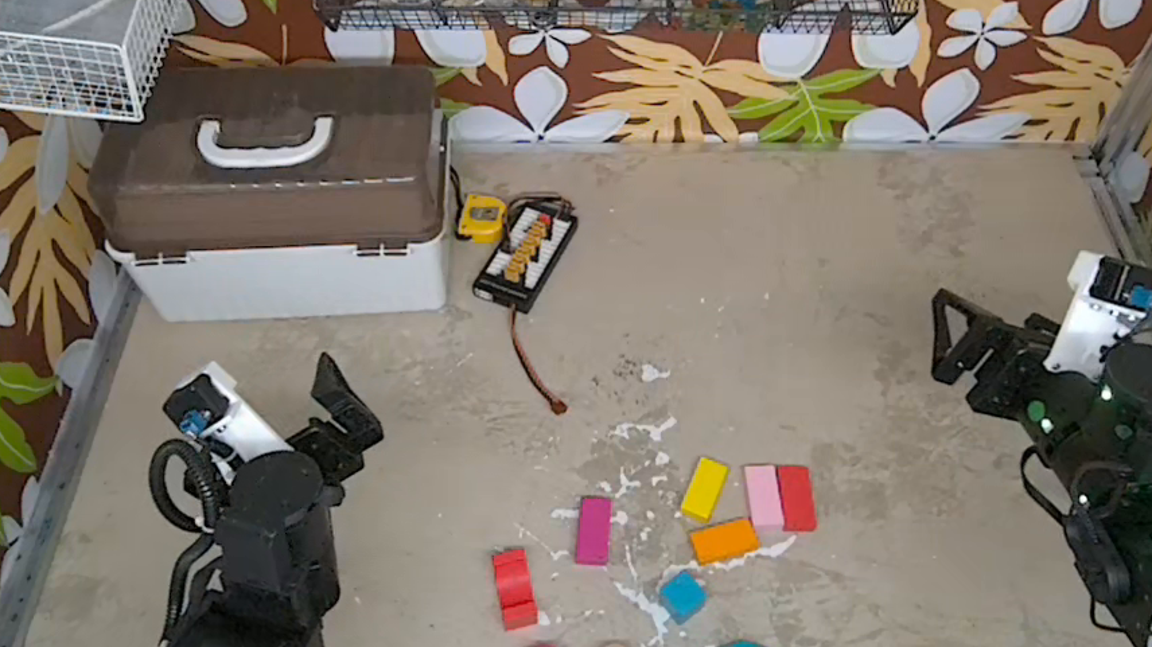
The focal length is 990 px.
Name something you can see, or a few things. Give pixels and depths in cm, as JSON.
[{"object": "yellow wood block", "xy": [705, 487], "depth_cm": 93.9}, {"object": "white box brown lid", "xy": [307, 191], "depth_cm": 90.3}, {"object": "black charger board", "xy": [517, 273], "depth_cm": 108.5}, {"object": "red arch block", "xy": [516, 595], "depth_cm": 87.8}, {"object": "magenta wood block", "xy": [596, 527], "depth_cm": 91.9}, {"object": "red wire", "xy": [559, 406], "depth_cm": 100.0}]
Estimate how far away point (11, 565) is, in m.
0.947
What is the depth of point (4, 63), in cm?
78.4
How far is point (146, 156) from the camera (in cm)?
106.8
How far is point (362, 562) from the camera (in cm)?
88.2
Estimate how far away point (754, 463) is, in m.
0.955
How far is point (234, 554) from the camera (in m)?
0.597
